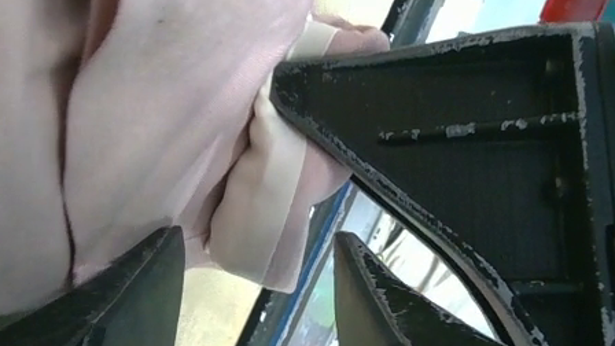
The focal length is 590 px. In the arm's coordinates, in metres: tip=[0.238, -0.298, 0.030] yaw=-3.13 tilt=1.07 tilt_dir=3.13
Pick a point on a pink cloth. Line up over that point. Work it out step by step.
Pink cloth: at (0, 22)
Spot straight below the gripper: (189, 207)
Offset right in the picture ≈ -0.028 m
Offset up in the picture ≈ 0.079 m
Picture right, in the arm's axes = (cos(yaw), sin(yaw)) = (cos(-3.13), sin(-3.13)) = (-1.000, -0.012)
Picture up, in the arm's axes = (-sin(yaw), cos(yaw)) = (0.012, -1.000)
Move = offset right × picture right + offset up × picture up = -0.028 × (-1.000, -0.012) + 0.079 × (0.012, -1.000) = (0.029, -0.079) m
Target = tip + move = (0.238, -0.298) + (0.029, -0.079) = (0.267, -0.377) m
Length of the move = √(0.029² + (-0.079)²) = 0.084 m
Lined up to begin with (within 0.02 m)? 0.084 ≥ 0.02, so no
